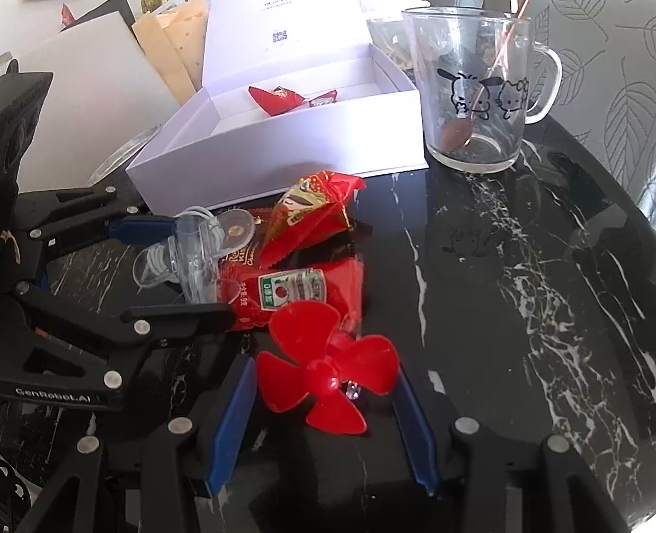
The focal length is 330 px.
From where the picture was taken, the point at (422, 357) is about 0.130 m away.
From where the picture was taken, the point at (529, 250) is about 0.153 m away.
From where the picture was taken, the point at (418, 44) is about 0.155 m away.
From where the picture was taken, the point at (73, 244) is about 0.138 m away.
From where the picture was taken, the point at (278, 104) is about 0.322 m away.
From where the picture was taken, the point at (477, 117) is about 0.166 m away.
